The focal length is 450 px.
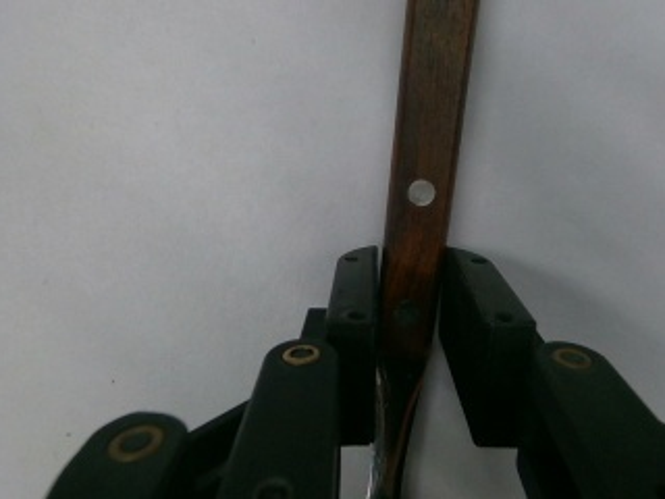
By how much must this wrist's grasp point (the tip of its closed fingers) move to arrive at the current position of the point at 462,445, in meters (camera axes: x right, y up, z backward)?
(0.016, -0.043, -0.001)

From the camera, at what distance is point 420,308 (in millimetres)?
86

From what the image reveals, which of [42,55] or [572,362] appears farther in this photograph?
[42,55]

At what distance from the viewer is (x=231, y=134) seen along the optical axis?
0.346 ft

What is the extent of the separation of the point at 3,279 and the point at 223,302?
55mm

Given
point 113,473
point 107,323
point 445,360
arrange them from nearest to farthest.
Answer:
point 113,473 → point 445,360 → point 107,323

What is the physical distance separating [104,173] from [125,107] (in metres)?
0.016

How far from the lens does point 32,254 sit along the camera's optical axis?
11.4 centimetres

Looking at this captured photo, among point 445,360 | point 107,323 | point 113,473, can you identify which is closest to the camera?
point 113,473

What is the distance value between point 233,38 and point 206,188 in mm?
35

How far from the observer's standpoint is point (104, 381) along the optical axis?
0.373 feet

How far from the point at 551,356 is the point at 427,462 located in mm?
65

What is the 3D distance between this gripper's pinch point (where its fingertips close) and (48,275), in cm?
8.6

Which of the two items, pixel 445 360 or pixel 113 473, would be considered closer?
pixel 113 473

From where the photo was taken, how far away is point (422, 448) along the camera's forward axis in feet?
0.372

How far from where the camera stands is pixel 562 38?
0.327 ft

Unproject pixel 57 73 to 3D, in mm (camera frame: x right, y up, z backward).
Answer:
(-64, 41, -111)

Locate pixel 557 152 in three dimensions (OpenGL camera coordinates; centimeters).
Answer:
(5.3, 2.3, -10.2)

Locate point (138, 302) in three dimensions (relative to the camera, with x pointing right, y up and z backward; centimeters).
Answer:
(-4.6, -1.3, -11.1)

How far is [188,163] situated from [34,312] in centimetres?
5.3

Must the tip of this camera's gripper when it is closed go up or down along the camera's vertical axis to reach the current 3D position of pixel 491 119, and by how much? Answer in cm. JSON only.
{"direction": "up", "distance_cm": 3.7}

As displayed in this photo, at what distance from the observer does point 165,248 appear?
11.0 cm

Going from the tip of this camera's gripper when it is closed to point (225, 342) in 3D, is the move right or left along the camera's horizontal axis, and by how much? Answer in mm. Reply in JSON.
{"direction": "left", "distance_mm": 42}

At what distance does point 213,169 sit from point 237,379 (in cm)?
5.0

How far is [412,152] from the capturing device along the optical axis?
0.267ft

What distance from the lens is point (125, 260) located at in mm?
111

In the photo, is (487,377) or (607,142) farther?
(607,142)
